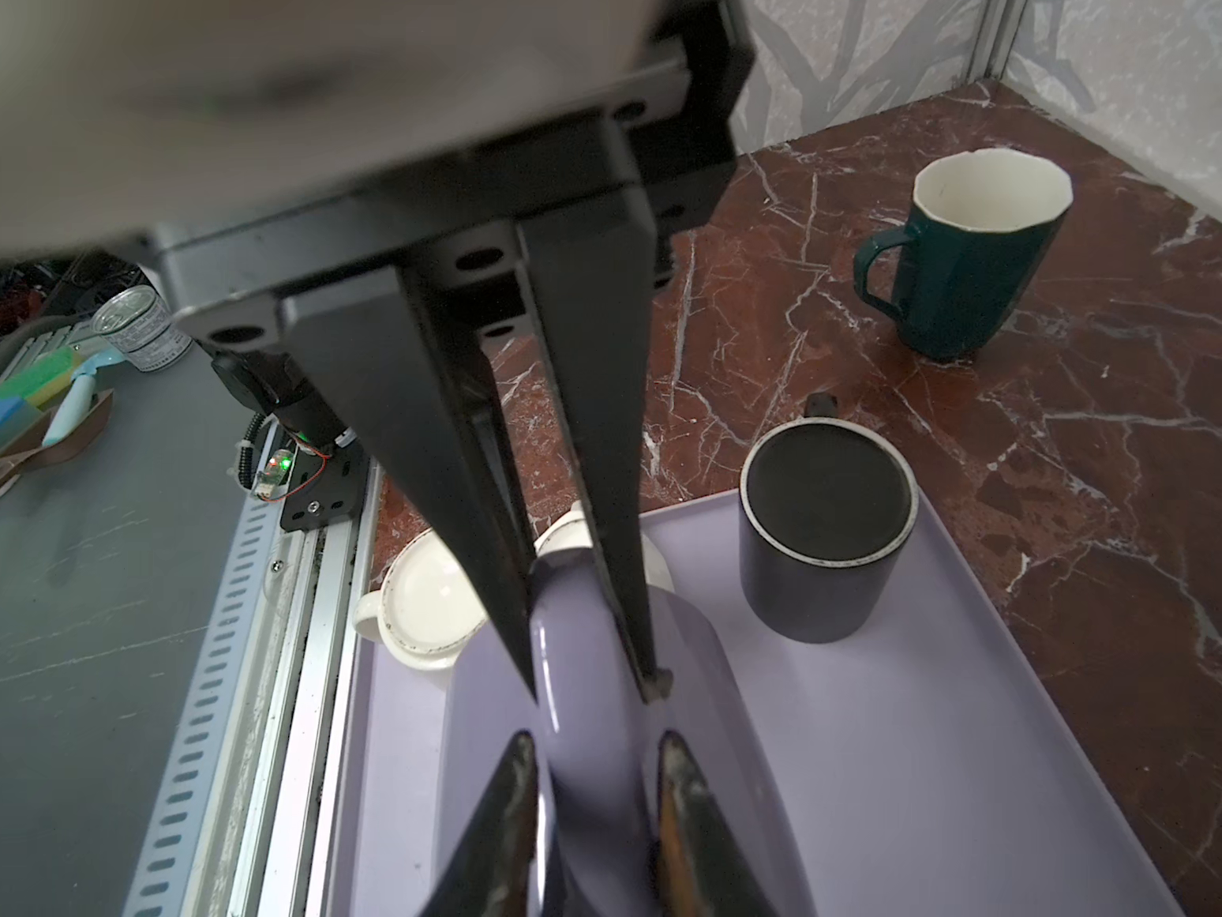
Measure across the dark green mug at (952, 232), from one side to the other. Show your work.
True span ≈ 9.1 cm
Opposite edges: (911, 201), (1026, 288)
Apparent span = √((1026 - 911)² + (288 - 201)²) = 144 px
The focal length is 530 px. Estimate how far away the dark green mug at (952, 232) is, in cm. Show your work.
Distance from the camera = focal length · true span / apparent span = 530 · 9.1 / 144 = 33.5 cm
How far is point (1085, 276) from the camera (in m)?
0.418
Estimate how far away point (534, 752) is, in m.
0.088
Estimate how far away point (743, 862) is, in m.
0.065
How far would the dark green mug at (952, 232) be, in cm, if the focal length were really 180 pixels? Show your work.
Distance from the camera = focal length · true span / apparent span = 180 · 9.1 / 144 = 11.4 cm
